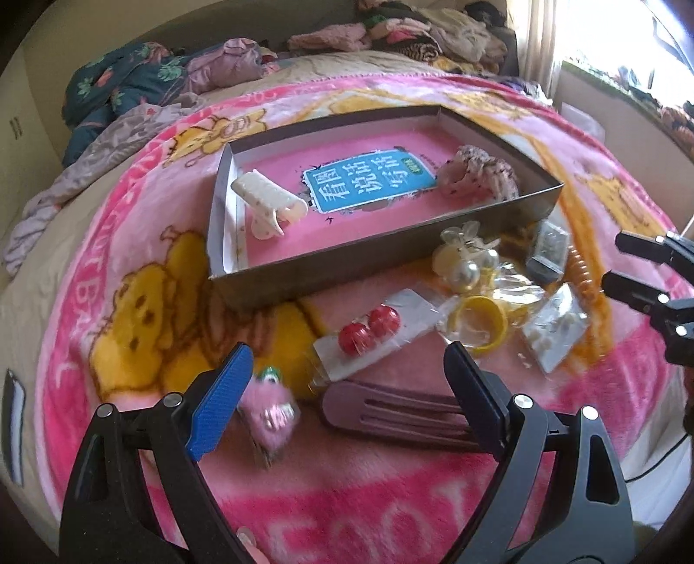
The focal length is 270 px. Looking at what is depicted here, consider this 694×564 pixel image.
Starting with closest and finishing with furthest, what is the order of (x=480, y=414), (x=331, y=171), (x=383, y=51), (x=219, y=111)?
(x=480, y=414), (x=331, y=171), (x=219, y=111), (x=383, y=51)

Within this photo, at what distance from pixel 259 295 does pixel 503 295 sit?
0.155 m

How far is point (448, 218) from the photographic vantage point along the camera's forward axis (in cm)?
15.6

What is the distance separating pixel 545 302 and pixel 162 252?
0.323 meters

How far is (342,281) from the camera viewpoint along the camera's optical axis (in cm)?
17.5

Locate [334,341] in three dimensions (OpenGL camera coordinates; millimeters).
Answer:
(-6, -34, -141)

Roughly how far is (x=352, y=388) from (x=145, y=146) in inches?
22.79

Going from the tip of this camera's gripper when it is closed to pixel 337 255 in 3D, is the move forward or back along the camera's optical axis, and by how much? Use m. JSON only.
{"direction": "forward", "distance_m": 0.021}

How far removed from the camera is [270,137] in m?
0.286

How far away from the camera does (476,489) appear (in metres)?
0.100

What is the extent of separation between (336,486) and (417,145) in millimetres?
342

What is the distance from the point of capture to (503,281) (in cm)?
15.9

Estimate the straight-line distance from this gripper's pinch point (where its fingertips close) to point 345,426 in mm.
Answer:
40

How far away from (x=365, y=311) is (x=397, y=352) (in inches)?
1.29

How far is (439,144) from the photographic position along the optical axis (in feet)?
0.974

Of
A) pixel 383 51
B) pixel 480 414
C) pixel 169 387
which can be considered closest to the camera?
pixel 480 414

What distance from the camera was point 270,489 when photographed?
0.350ft

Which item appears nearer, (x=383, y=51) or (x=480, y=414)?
(x=480, y=414)

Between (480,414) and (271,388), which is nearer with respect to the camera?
(480,414)

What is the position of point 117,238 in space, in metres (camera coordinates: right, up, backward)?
(-0.277, 0.046, -0.233)

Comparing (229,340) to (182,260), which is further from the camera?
(182,260)

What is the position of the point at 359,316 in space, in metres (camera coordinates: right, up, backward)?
(0.008, -0.025, -0.164)

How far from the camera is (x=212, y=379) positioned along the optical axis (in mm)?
80

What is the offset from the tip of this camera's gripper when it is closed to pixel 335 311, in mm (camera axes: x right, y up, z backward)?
(-7, 13, -37)

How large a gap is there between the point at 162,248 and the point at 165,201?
95mm

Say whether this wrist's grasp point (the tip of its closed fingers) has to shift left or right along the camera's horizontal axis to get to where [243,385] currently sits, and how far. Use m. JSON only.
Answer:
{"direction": "left", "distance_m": 0.041}

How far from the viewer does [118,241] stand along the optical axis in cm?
23.1
